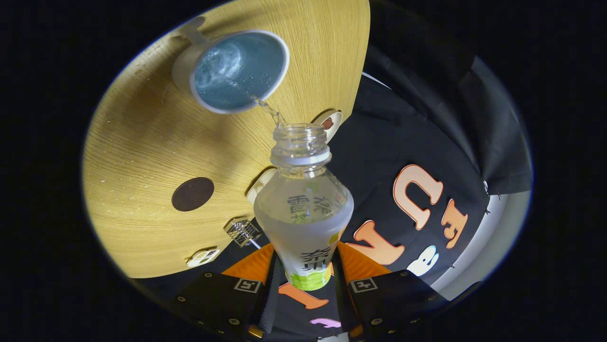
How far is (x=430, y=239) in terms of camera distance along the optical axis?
21.27 inches

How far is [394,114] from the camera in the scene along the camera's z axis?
72.3cm

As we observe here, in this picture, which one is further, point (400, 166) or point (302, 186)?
point (400, 166)

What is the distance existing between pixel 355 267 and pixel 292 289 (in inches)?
26.58

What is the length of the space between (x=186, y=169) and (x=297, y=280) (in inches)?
8.81

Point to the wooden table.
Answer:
(156,142)

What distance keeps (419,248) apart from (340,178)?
0.580 metres

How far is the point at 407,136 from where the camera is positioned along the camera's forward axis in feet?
2.261

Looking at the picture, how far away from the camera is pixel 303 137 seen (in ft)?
0.239

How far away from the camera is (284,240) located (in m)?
0.080

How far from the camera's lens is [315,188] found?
0.262 ft

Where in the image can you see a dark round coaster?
(192,194)

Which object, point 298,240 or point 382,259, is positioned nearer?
point 298,240

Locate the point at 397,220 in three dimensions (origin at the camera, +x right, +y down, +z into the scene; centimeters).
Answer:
(39.5, 21.9, 57.9)

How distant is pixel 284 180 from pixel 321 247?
51 millimetres

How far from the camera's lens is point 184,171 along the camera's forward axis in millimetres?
180

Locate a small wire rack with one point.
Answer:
(243, 231)

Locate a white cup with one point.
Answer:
[237,71]

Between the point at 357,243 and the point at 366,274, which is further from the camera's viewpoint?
the point at 357,243

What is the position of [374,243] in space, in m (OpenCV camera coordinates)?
(0.280, 0.320, 0.557)

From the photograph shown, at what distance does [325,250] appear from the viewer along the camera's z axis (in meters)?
0.090

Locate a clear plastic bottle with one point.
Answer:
(303, 209)
